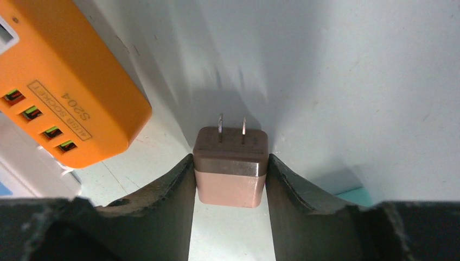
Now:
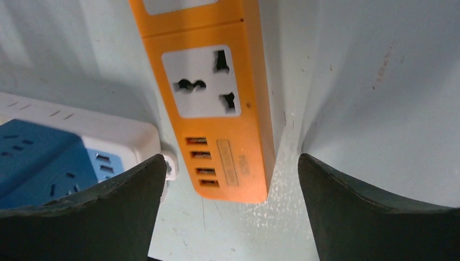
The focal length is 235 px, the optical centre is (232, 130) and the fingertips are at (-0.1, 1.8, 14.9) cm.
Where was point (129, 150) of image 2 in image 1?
out of view
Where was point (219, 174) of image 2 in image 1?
[64, 129]
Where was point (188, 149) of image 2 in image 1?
[13, 111]
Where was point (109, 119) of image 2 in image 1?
out of view
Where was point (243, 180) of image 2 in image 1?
[90, 127]
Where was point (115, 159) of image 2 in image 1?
out of view
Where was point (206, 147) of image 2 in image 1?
[26, 100]
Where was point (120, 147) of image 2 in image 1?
out of view
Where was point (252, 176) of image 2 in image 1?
[94, 117]
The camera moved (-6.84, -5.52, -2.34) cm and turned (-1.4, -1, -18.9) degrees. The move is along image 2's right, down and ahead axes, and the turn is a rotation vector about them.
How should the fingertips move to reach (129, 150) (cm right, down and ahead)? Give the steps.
In image 1: out of view, so can't triangulate
Estimated depth ~ 15.3 cm
Right of the camera = (x - centre x) * depth / focal length = (129 - 232) * 15.3 / 235 = -6.7 cm
Down from the camera = (y - centre y) * depth / focal length = (150 - 130) * 15.3 / 235 = 1.3 cm
Offset = (right, down, depth) - fingertips = (-6.7, 1.3, 15.3) - (-0.1, 1.8, 14.9) = (-6.6, -0.5, 0.4) cm
Between the fingers? no
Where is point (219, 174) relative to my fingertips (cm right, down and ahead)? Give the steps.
In image 1: (64, 129)
Lens distortion: small
Corrected for the turn = (64, 129) rotated by (1.4, 1, 18.9) degrees = (80, 70)
Parallax in x = 80 - 219 = -139 px
Pixels from centre = 80 - 232 = -152 px
Depth = (focal length * move right - pixels from centre * move ahead) / parallax = (235 * (-6.84) - (-152) * (-2.34)) / (-139) = (-1607.4 - 355.68) / (-139) = -1963.08 / (-139) = 14.1 cm
Right of the camera = (x - centre x) * depth / focal length = (219 - 232) * 14.1 / 235 = -0.8 cm
Down from the camera = (y - centre y) * depth / focal length = (174 - 130) * 14.1 / 235 = 2.6 cm
Offset = (right, down, depth) - fingertips = (-0.8, 2.6, 14.1) - (-0.1, 1.8, 14.9) = (-0.7, 0.8, -0.8) cm
Between the fingers? yes
